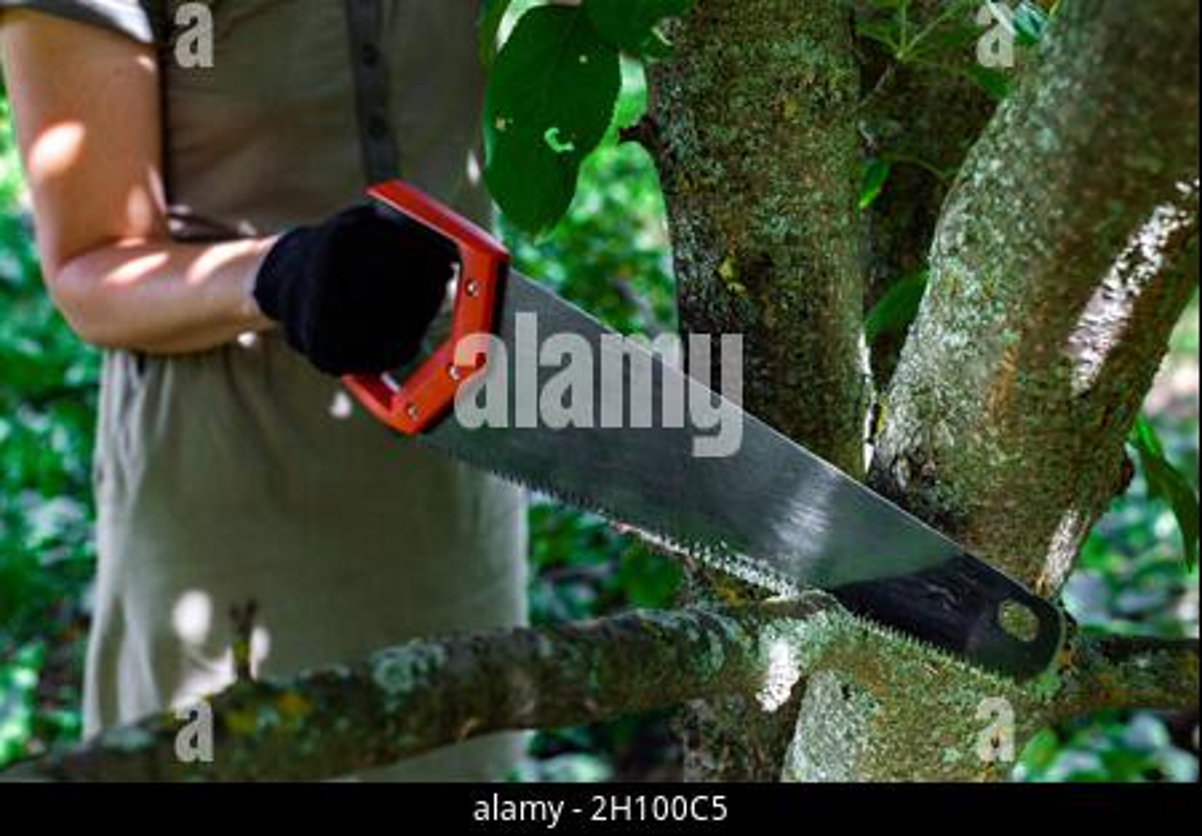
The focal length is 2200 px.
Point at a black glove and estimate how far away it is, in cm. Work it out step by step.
Location: (356, 289)
Endpoints: (260, 308), (452, 268)
Apparent span = √((452 − 260)² + (308 − 268)²) = 196 px
Actual span ≈ 11.2 cm
Depth = focal length × actual span ÷ apparent span = 2200 × 11.2 ÷ 196 = 125.7 cm
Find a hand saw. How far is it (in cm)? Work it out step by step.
Location: (682, 487)
Endpoints: (372, 193), (1051, 658)
Apparent span = √((1051 − 372)² + (658 − 193)²) = 823 px
Actual span ≈ 45.2 cm
Depth = focal length × actual span ÷ apparent span = 2200 × 45.2 ÷ 823 = 120.8 cm
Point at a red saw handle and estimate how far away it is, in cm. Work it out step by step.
Location: (466, 316)
Endpoints: (415, 434), (458, 215)
Apparent span = √((458 − 415)² + (434 − 215)²) = 223 px
Actual span ≈ 12.7 cm
Depth = focal length × actual span ÷ apparent span = 2200 × 12.7 ÷ 223 = 125.3 cm
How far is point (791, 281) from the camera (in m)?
1.244
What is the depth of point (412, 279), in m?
1.261
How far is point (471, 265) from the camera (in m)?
1.212
